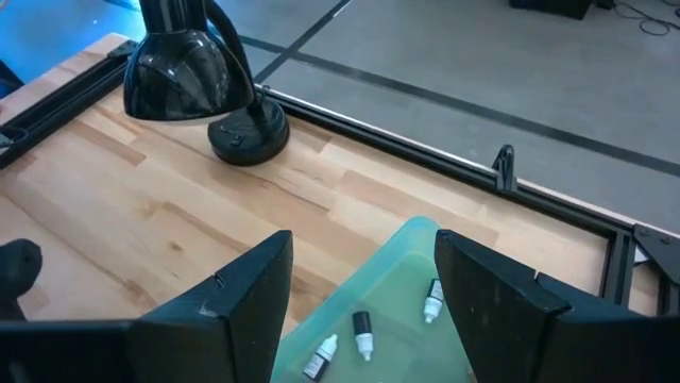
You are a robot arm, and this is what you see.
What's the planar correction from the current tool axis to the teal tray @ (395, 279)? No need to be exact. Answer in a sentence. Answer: To line the gripper up with the teal tray @ (395, 279) in its own frame, it should move 6 centimetres right and 19 centimetres down.
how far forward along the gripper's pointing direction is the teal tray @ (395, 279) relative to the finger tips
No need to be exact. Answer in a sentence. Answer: Along the gripper's pointing direction, the teal tray @ (395, 279) lies ahead of the fingertips by 26 centimetres.
